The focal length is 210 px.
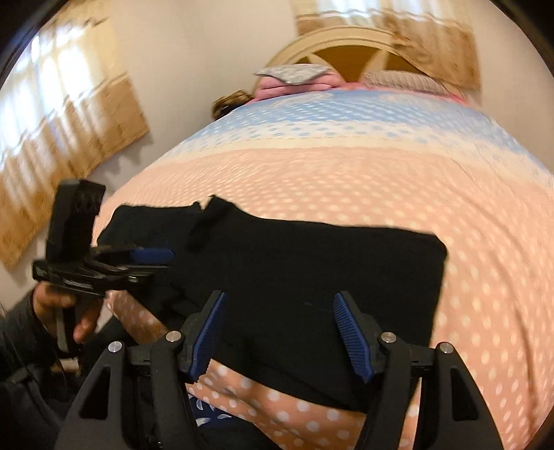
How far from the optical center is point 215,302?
0.10 metres

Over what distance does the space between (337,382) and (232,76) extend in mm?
2334

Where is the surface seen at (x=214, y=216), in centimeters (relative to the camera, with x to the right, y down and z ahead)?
(-7.7, -2.6, 24.1)

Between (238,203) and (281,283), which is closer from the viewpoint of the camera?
(281,283)

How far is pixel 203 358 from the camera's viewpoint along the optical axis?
0.227ft

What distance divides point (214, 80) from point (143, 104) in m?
0.87

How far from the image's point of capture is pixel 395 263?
0.450 ft

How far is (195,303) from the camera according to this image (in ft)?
0.58

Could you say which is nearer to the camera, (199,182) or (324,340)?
(324,340)

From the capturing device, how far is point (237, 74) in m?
1.60

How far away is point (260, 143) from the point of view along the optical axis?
0.48 metres

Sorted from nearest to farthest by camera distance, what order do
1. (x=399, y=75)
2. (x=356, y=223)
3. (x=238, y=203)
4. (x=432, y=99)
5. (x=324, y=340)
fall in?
(x=324, y=340) → (x=356, y=223) → (x=238, y=203) → (x=432, y=99) → (x=399, y=75)

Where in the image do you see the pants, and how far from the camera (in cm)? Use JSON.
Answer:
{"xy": [312, 263], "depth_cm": 16.7}

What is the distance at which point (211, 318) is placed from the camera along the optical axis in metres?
0.09

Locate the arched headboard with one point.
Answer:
(346, 45)

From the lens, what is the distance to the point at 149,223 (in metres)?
0.30

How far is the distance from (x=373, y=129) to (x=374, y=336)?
1.575 feet

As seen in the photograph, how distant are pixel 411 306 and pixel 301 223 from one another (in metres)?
0.12

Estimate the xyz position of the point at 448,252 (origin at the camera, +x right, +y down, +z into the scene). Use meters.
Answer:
(0.150, 0.013, 0.143)
